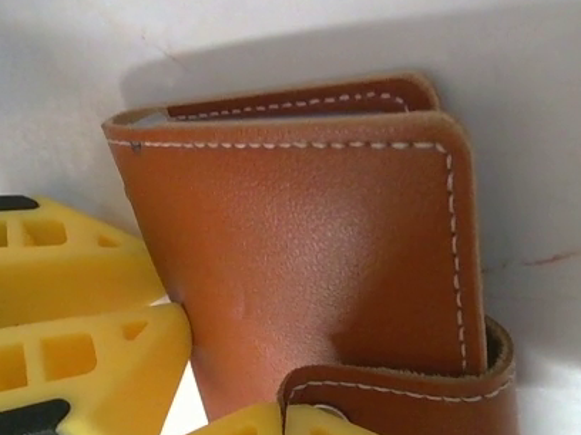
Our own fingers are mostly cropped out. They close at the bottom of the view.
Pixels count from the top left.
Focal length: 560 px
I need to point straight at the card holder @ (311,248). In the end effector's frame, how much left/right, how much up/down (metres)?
0.004m to the right, then 0.029m up.

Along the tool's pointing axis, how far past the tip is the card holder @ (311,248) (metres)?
0.012m.

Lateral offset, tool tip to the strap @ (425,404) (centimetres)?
2.1cm to the right.

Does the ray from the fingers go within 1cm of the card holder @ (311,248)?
No.

